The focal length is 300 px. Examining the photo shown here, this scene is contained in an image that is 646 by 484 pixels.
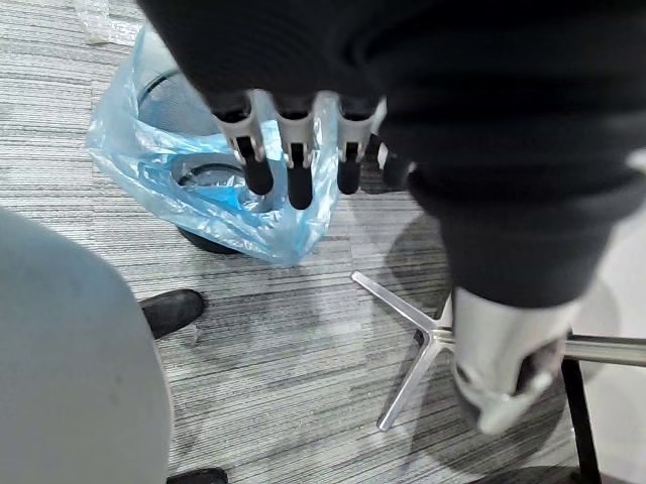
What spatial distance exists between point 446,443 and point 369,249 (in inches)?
18.76

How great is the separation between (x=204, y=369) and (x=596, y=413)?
3.122 feet

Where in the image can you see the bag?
(192, 187)

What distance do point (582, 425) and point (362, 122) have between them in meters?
1.062

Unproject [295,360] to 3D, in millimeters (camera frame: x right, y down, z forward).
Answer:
(-74, 217, 599)

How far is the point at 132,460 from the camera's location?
15.4 cm

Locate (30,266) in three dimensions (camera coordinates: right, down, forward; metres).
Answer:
(-0.135, 0.007, 0.135)

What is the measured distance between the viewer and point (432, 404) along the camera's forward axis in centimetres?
70.3

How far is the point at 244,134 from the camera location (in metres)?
0.121

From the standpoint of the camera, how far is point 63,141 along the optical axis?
1.676ft

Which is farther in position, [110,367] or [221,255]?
[221,255]

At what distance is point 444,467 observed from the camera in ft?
2.255

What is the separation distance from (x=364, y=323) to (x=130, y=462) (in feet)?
1.804

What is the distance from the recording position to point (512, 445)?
2.534 feet

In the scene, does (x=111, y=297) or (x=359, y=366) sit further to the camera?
(x=359, y=366)

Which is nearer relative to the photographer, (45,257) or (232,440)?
(45,257)

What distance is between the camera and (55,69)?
526 mm

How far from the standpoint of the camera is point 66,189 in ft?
1.640
